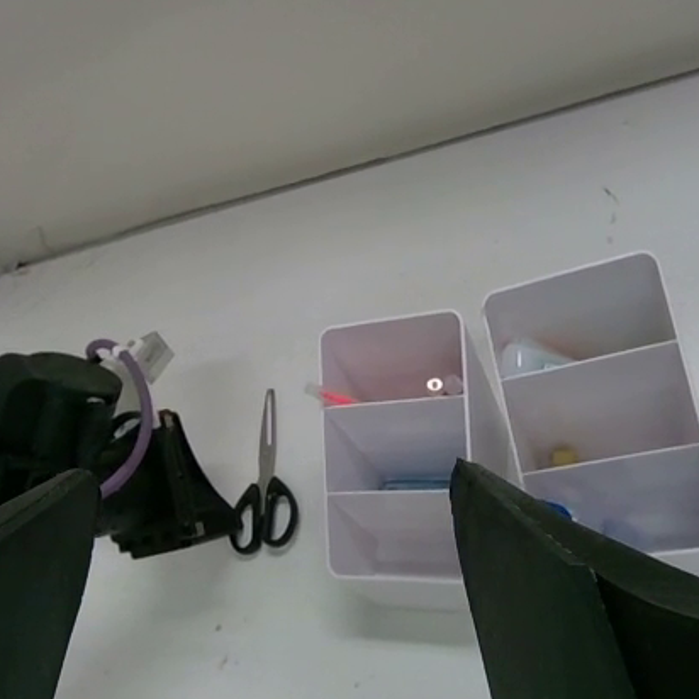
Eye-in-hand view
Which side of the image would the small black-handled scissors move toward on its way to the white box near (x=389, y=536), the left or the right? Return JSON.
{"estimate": "right"}
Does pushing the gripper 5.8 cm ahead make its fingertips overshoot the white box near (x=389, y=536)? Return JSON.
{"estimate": false}
